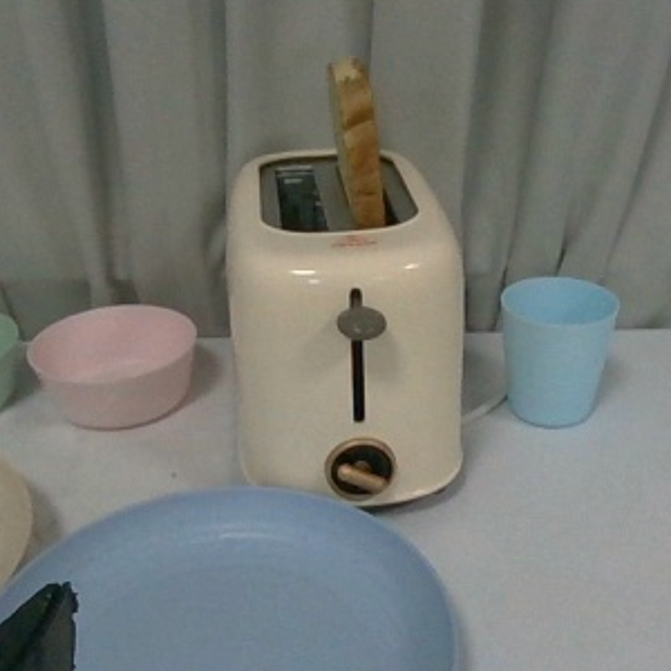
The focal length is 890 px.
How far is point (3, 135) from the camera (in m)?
0.617
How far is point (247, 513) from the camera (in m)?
0.495
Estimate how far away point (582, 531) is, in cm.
50.7
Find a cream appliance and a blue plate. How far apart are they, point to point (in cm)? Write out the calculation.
Cream appliance: at (345, 312), depth: about 44.1 cm
Blue plate: at (267, 636), depth: about 43.6 cm
Difference in the image plane: about 16.4 cm
Depth difference = 44.1 - 43.6 = 0.5 cm
Total distance = sqrt(difference in the image plane^2 + depth difference^2) = sqrt(16.4^2 + 0.5^2) = 16.4 cm
